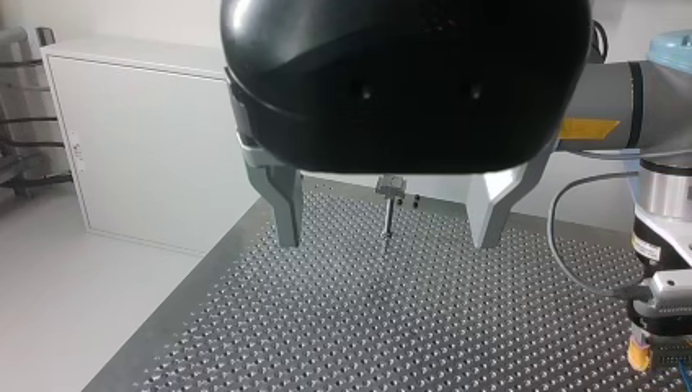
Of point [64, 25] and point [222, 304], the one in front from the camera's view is point [222, 304].
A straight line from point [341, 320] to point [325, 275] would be 0.100 m long.
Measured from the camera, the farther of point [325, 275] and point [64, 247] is point [64, 247].
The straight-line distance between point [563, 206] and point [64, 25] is 1.874 m.
